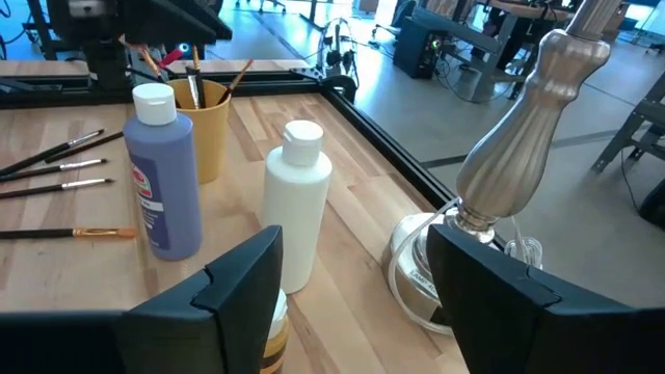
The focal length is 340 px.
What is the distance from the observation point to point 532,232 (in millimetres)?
1787

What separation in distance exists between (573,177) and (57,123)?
9.086 feet

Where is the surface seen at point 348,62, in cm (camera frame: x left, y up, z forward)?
(-12.8, 90.1, 249.8)

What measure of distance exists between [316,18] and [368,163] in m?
4.26

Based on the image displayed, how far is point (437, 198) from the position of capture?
17.70 inches

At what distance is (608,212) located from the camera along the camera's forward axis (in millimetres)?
2036

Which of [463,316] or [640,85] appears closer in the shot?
[463,316]

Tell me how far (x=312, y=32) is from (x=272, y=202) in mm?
4044

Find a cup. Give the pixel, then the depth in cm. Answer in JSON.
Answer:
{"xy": [204, 137], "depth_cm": 37.4}

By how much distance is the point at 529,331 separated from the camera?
0.202ft

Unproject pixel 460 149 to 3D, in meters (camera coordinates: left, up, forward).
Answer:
(-0.907, 0.252, 2.367)

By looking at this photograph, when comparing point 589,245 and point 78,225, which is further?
point 589,245

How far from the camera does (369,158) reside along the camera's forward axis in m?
0.53

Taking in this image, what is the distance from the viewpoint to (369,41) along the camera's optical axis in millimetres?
3963

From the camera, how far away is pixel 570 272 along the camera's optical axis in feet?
5.22

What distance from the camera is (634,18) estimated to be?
14.560 ft

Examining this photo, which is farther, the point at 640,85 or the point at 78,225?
the point at 640,85

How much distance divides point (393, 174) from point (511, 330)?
0.44 m
